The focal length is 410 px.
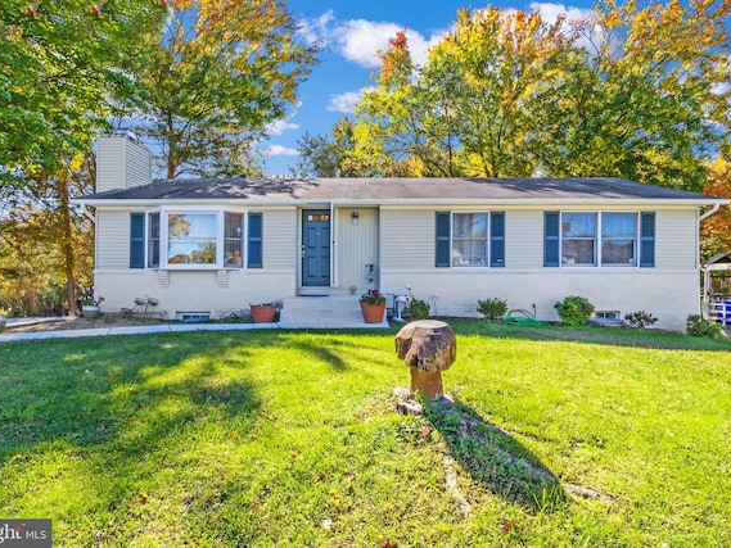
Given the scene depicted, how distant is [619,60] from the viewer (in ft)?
55.3

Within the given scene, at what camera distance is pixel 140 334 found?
294 inches

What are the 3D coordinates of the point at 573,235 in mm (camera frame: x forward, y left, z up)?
(9924, -5150, 954)

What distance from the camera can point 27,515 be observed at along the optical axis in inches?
95.7

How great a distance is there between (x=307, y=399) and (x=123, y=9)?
11.4 metres

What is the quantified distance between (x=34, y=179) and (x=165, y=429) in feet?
44.6

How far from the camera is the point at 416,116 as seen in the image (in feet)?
58.3

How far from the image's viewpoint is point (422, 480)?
106 inches

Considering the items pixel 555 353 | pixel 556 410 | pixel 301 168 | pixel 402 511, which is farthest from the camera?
pixel 301 168

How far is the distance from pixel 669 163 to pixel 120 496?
66.8 ft

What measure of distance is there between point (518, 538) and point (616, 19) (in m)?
21.5

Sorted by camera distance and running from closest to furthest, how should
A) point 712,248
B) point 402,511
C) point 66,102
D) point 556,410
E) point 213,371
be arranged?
point 402,511 < point 556,410 < point 213,371 < point 66,102 < point 712,248

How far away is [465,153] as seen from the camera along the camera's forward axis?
18.1 m

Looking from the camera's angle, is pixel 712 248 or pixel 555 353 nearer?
pixel 555 353

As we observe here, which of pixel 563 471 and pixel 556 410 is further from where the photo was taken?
pixel 556 410

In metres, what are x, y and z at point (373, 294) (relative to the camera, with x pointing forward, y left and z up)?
(8.92, -0.18, -0.45)

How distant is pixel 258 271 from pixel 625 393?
794 cm

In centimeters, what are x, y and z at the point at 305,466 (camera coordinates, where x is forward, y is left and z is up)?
(285, 42, -135)

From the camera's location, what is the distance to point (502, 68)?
56.4 ft

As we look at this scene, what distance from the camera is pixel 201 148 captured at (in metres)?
17.7

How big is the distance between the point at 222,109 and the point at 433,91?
8870mm

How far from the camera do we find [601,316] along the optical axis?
9.96m

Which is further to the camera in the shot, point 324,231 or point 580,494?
point 324,231
